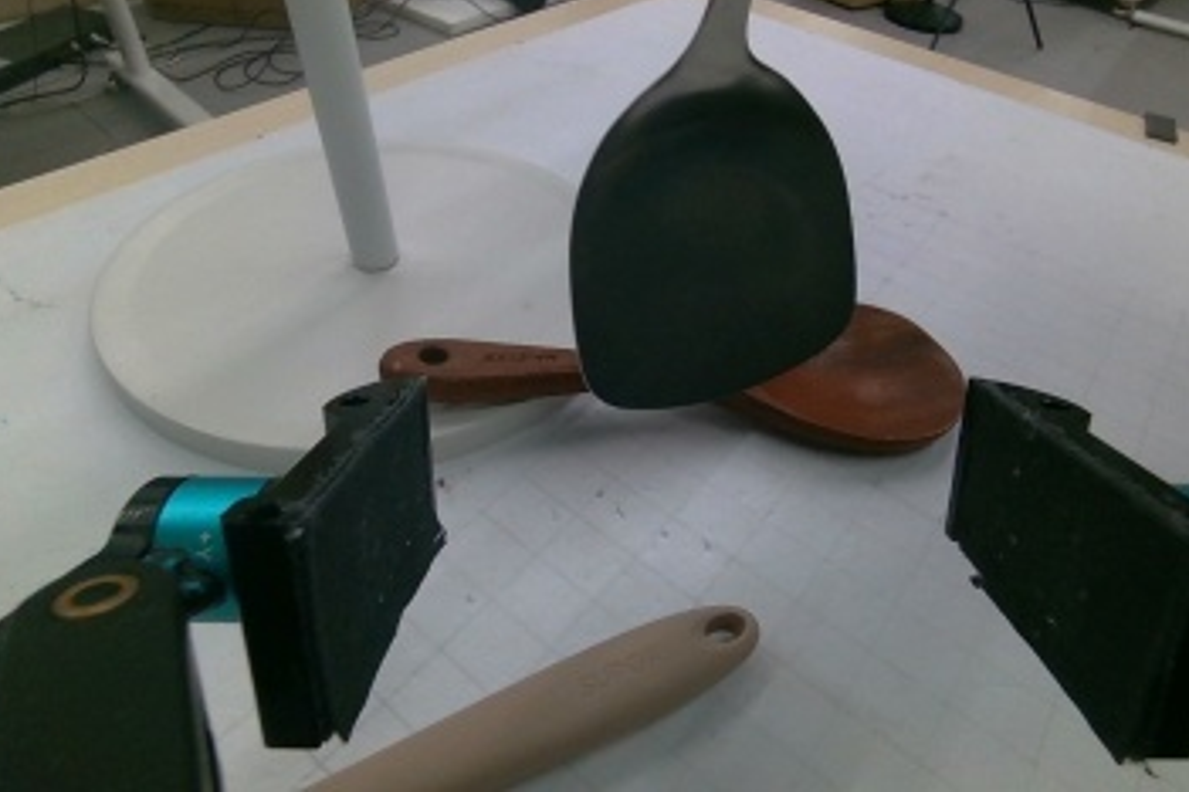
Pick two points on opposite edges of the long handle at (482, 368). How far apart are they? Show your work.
True span ≈ 2.0 cm
Opposite edges: (482, 343), (482, 401)
Apparent span = 401 − 343 = 58 px
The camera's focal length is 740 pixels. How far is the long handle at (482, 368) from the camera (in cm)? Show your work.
Distance from the camera = focal length × true span ÷ apparent span = 740 × 2.0 ÷ 58 = 25.5 cm
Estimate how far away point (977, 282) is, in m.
0.352
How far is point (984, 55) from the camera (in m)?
2.347
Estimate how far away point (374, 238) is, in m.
0.290
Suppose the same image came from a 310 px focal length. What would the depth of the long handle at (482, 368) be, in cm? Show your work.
Distance from the camera = focal length × true span ÷ apparent span = 310 × 2.0 ÷ 58 = 10.7 cm
